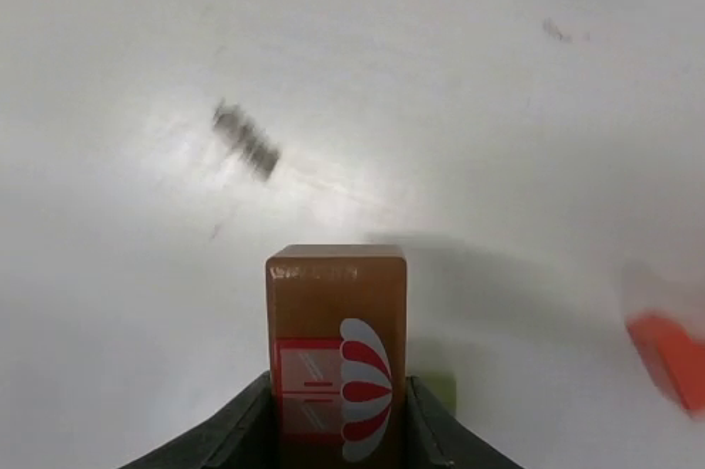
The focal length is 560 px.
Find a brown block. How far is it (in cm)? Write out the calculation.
Location: (337, 297)
Endpoints: (273, 379), (404, 379)
Apparent size = 404 - 273 = 131 px
Actual size ≈ 2.8 cm
Depth = focal length × actual size / apparent size = 560 × 2.8 / 131 = 12.0 cm
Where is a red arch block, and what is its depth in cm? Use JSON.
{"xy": [700, 374], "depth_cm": 17.8}
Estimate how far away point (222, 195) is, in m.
0.220
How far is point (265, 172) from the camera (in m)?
0.216
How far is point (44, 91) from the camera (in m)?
0.223
